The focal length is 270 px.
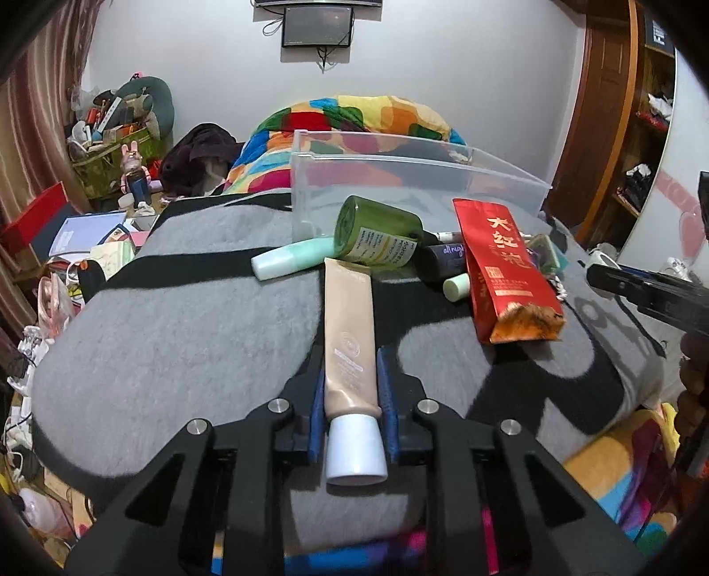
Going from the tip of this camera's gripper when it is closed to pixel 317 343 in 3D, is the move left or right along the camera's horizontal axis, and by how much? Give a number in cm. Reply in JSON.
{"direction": "left", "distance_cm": 1.9}

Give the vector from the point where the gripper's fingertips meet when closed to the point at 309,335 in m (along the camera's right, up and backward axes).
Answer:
(-0.024, 0.008, -0.012)

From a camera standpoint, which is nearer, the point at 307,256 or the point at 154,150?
the point at 307,256

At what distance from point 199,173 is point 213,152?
3.71 inches

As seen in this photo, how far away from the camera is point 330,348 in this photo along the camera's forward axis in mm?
118

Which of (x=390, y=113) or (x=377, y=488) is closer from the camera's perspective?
(x=377, y=488)

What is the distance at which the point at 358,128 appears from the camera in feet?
2.63

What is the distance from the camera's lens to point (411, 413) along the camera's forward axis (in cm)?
7.6

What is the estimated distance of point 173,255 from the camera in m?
0.18

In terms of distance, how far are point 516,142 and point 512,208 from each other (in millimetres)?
2175

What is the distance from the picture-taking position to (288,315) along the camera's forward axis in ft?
0.50

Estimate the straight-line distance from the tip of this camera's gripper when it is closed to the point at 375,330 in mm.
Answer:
24

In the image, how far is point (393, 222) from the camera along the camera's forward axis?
17.4 cm

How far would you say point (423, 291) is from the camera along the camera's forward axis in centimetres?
18.0

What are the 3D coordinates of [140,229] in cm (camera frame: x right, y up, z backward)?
(-63.2, 16.7, -60.6)

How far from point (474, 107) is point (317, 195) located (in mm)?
1999

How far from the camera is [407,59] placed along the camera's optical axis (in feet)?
4.11

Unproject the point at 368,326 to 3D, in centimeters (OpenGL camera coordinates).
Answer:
(0.7, -2.0, -13.5)

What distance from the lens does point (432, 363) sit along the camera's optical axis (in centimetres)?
13.3

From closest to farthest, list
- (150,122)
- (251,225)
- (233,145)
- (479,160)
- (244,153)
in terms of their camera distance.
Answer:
(251,225), (479,160), (244,153), (233,145), (150,122)

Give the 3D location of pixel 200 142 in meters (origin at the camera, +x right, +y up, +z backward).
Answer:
(-0.542, 0.505, -0.750)

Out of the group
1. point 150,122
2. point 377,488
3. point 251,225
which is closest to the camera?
point 377,488

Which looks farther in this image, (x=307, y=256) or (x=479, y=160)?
(x=479, y=160)

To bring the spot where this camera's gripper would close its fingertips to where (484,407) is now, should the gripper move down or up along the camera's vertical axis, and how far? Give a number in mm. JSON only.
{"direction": "down", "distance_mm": 24}

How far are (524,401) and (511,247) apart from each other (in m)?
0.11

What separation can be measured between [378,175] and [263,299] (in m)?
0.12

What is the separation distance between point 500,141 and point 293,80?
1.58m
